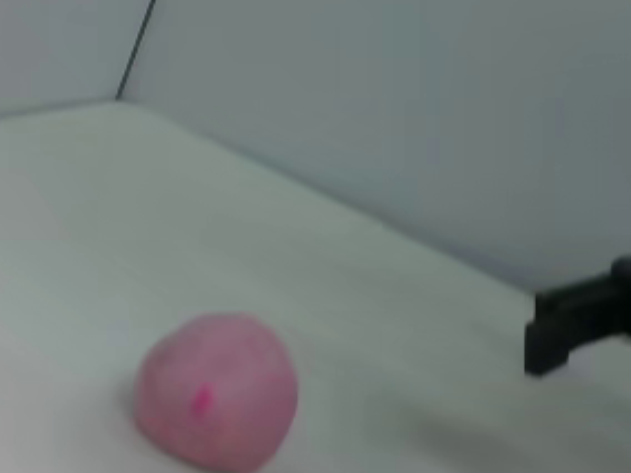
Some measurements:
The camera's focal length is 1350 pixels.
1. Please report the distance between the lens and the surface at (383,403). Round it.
around 65 cm
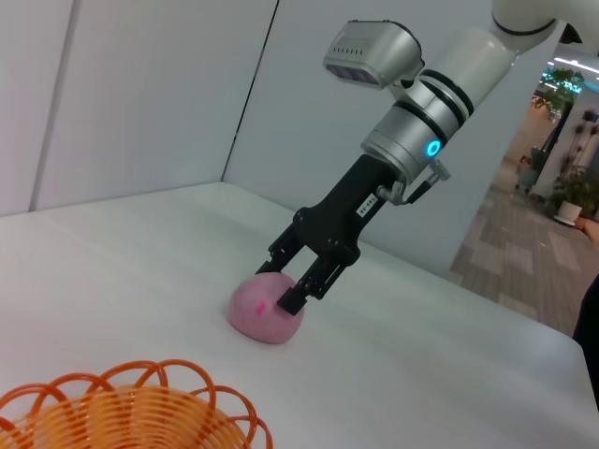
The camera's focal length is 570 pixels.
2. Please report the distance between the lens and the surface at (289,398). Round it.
around 42 cm
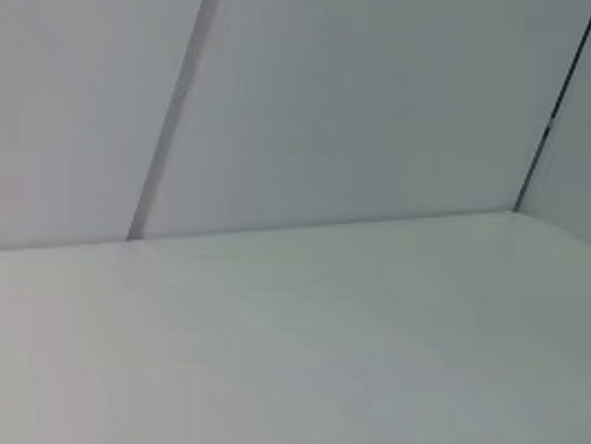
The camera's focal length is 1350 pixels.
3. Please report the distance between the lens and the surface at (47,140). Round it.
around 59 cm
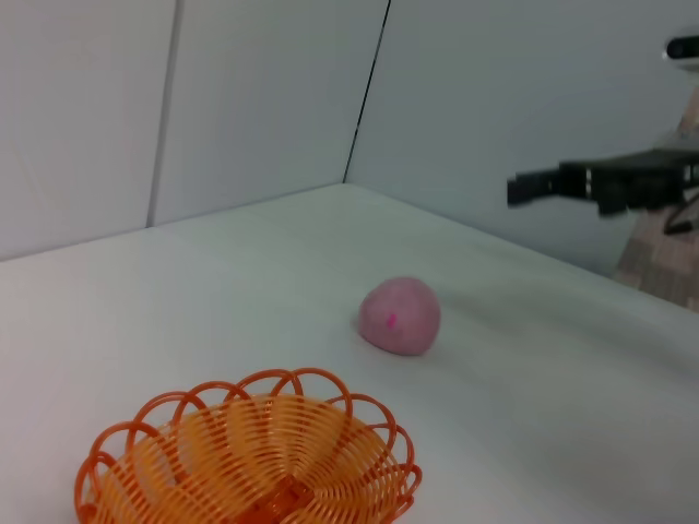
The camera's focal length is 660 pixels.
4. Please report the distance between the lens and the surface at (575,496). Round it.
around 41 cm
